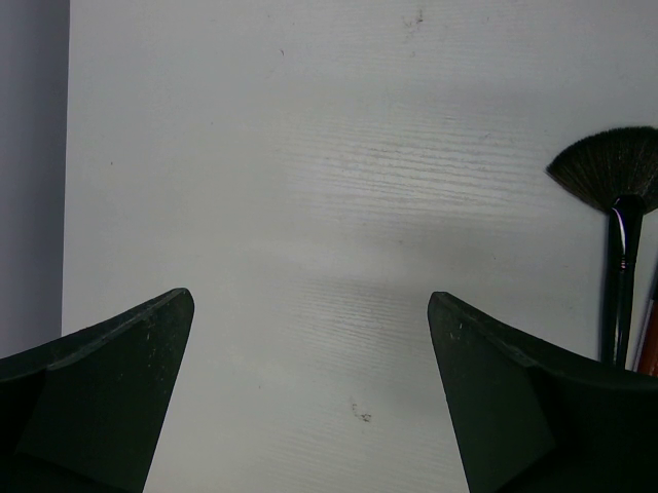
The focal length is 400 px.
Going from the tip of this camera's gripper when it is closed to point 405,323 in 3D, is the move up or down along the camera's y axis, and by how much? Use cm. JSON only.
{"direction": "down", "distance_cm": 3.1}

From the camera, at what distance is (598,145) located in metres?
0.230

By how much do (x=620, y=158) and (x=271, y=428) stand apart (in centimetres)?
29.7

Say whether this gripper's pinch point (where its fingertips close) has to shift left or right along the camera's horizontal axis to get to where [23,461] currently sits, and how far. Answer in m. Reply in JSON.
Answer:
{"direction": "left", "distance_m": 0.047}

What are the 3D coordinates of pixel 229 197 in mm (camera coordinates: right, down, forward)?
(-72, -42, 303)

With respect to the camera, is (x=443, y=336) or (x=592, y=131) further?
(x=592, y=131)

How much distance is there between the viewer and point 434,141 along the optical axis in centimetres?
25.9

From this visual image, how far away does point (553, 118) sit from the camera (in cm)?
23.9

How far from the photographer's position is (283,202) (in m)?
0.292

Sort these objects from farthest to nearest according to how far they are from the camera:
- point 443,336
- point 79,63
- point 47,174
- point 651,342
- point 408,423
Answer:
point 47,174, point 79,63, point 408,423, point 651,342, point 443,336

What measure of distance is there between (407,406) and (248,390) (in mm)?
123

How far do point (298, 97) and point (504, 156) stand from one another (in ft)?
0.468

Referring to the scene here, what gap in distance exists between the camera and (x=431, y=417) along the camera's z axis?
0.277m

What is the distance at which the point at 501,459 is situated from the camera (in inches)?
3.52

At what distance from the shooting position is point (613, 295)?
235mm

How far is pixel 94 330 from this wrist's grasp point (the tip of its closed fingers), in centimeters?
7.2

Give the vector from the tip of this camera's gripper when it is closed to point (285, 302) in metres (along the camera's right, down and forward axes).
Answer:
(-0.024, 0.020, 0.150)

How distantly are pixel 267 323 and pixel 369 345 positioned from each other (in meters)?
0.079

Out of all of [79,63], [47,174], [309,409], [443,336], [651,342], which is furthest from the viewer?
[47,174]

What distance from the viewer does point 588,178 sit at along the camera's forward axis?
0.233 m

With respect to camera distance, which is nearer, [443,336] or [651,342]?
[443,336]

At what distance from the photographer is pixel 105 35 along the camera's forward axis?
321mm

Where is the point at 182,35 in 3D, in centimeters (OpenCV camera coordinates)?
(-10.8, -16.5, 30.2)

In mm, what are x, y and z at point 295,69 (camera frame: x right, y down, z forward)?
(-20, -129, 280)

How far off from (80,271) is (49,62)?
0.603 feet

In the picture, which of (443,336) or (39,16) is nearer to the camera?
(443,336)

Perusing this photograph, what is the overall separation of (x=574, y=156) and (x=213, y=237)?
0.250 meters
